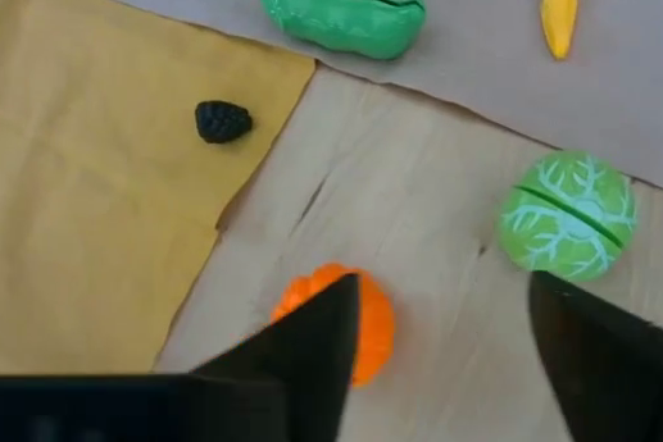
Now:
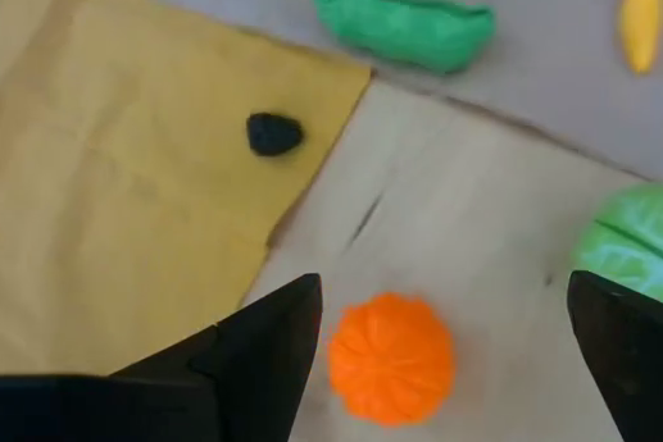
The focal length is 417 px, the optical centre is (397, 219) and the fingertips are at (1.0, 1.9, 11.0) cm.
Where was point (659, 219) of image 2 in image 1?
[568, 180]
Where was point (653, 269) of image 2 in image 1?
[563, 225]
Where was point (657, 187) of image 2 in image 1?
[567, 153]
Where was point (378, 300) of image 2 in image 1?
[321, 271]
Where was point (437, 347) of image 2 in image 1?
[380, 314]
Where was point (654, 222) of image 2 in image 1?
[564, 182]
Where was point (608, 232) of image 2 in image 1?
[524, 194]
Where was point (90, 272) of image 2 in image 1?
[38, 264]
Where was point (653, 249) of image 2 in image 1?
[562, 206]
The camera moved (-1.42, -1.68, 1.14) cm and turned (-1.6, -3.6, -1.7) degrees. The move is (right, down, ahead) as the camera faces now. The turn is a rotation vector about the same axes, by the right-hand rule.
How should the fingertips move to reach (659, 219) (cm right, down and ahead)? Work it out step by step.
Same point in image 1: (568, 180)
Lens distortion: small
Corrected for the turn = (568, 180) rotated by (1.6, 3.6, 1.7) degrees = (601, 173)
Shift in x = 601 - 659 = -58 px
Pixels from centre = 601 - 397 = 204 px
Depth = (focal length * move right - pixels from centre * move ahead) / shift = (417 * (-1.42) - 204 * 1.14) / (-58) = (-592.14 - 232.56) / (-58) = -824.7 / (-58) = 14.2 cm
Right of the camera = (x - centre x) * depth / focal length = (659 - 397) * 14.2 / 417 = 8.9 cm
Down from the camera = (y - centre y) * depth / focal length = (219 - 219) * 14.2 / 417 = 0.0 cm
Offset = (right, down, depth) - fingertips = (8.9, 0.0, 14.2) - (1.0, 1.9, 11.0) = (7.9, -1.9, 3.2) cm
Between the fingers? no
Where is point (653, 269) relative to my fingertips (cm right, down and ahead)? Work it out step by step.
Same point in image 1: (563, 225)
Lens distortion: small
Corrected for the turn = (563, 225) rotated by (1.6, 3.6, 1.7) degrees = (594, 219)
Shift in x = 594 - 653 = -59 px
Pixels from centre = 594 - 397 = 197 px
Depth = (focal length * move right - pixels from centre * move ahead) / shift = (417 * (-1.42) - 197 * 1.14) / (-59) = (-592.14 - 224.58) / (-59) = -816.72 / (-59) = 13.8 cm
Right of the camera = (x - centre x) * depth / focal length = (653 - 397) * 13.8 / 417 = 8.5 cm
Down from the camera = (y - centre y) * depth / focal length = (269 - 219) * 13.8 / 417 = 1.7 cm
Offset = (right, down, depth) - fingertips = (8.5, 1.7, 13.8) - (1.0, 1.9, 11.0) = (7.5, -0.2, 2.8) cm
Between the fingers? no
